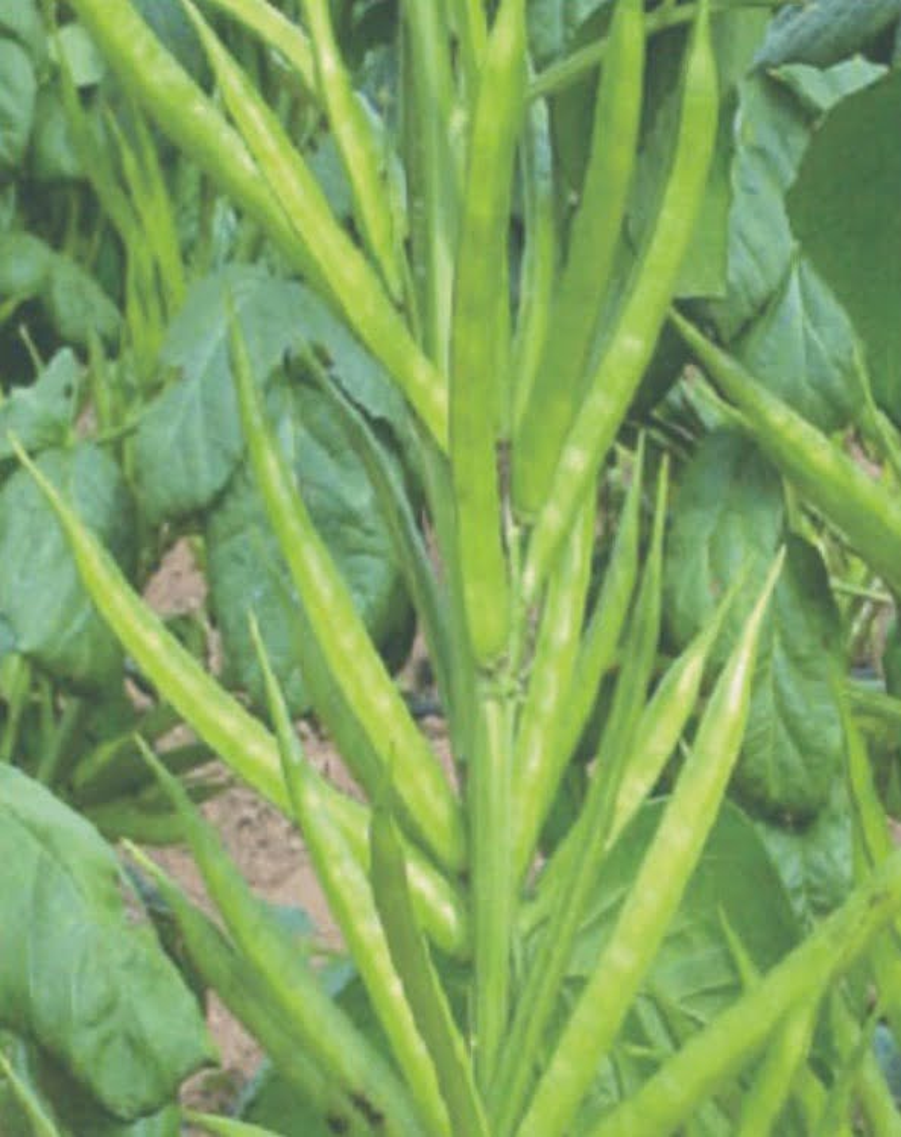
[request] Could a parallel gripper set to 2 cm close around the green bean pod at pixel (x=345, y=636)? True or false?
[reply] true
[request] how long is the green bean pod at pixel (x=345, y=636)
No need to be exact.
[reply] Maybe 10 cm.
